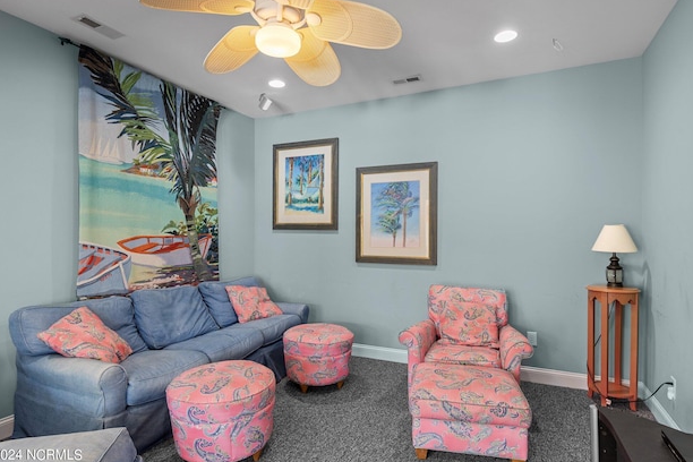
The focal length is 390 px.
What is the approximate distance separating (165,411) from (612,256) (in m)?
3.35

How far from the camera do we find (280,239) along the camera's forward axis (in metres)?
4.45

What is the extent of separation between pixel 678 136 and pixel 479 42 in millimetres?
1378

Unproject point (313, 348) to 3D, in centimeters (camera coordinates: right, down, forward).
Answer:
(-26, 92, 304)

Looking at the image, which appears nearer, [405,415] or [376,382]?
[405,415]

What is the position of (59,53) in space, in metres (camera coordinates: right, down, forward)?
(-2.02, -1.25, 2.72)

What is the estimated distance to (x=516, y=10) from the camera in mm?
2405

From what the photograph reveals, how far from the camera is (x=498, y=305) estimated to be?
10.4ft

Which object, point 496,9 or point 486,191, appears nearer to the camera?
point 496,9

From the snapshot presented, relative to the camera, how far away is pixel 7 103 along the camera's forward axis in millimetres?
2439

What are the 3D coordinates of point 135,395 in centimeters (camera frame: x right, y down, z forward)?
(-119, 93, 217)

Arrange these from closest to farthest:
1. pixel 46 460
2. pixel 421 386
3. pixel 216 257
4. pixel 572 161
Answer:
pixel 46 460
pixel 421 386
pixel 572 161
pixel 216 257

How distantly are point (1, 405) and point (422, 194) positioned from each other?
138 inches

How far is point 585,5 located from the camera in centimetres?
235

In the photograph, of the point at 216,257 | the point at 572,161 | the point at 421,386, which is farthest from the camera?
the point at 216,257

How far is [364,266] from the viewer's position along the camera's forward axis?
4029 millimetres

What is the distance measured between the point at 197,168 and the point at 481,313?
295 centimetres

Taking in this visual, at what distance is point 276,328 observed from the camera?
3412 mm

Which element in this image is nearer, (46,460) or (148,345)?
(46,460)

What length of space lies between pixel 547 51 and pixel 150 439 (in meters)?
3.77

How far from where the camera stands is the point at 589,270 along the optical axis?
3.19 meters

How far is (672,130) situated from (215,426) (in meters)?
3.22

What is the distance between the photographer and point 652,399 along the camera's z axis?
108 inches
